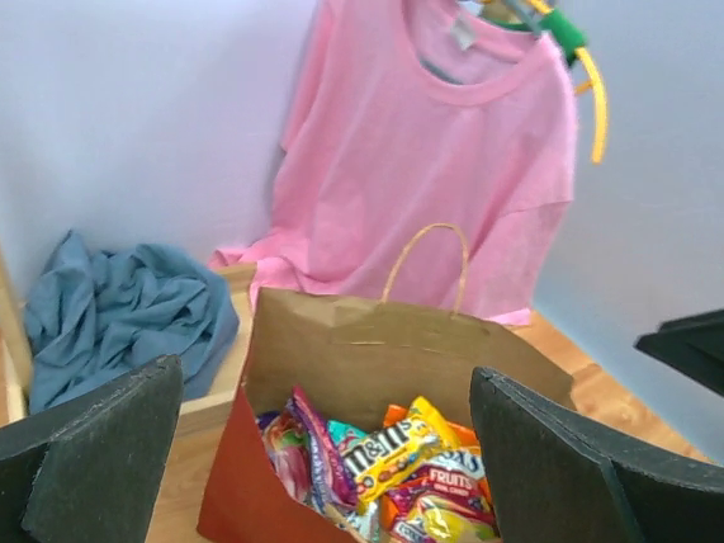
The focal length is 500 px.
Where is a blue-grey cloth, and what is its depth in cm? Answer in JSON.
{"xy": [105, 311], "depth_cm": 61.9}
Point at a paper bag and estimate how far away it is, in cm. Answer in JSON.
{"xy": [362, 355], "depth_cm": 49.3}
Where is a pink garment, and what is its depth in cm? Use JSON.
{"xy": [396, 149], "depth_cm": 59.7}
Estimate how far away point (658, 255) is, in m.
0.773
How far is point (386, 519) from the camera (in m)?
0.455
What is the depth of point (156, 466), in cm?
12.8
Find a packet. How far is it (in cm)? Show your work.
Location: (389, 453)
Endpoints: (355, 480), (443, 418)
Size in the image = √((443 − 355)² + (480 − 418)²) = 108 px
Real size ≈ 10.6 cm
Depth = focal length × real size ÷ size in the image = 500 × 10.6 ÷ 108 = 49.1 cm
